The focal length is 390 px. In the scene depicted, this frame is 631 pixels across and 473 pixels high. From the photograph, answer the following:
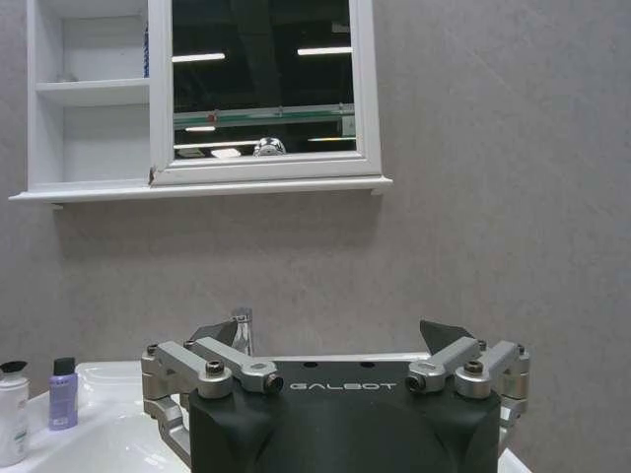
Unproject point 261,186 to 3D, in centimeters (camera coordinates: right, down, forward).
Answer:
(-9.7, -10.6, 77.1)

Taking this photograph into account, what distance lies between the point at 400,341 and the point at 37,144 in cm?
90.2

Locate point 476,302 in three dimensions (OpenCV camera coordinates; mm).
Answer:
(375, 141, 857)

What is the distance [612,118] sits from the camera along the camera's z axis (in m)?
0.860

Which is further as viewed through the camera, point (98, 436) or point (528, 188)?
point (528, 188)

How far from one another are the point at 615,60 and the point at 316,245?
80.2cm

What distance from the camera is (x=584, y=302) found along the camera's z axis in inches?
33.31

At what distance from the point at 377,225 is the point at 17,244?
84.9cm

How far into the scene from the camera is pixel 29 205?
907mm

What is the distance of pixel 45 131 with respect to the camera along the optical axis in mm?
842

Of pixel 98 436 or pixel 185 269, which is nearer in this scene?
pixel 98 436

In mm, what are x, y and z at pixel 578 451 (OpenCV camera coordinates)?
(591, 468, 835)

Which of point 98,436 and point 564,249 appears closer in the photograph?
point 98,436

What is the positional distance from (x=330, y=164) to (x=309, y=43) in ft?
0.891

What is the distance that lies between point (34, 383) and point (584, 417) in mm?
1247

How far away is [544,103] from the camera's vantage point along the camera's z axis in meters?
0.868

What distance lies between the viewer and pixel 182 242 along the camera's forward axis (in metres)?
0.886

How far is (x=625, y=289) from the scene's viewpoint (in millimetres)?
843

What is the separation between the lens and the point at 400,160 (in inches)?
34.47

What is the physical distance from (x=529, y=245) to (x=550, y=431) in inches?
16.27

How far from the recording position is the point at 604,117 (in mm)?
861
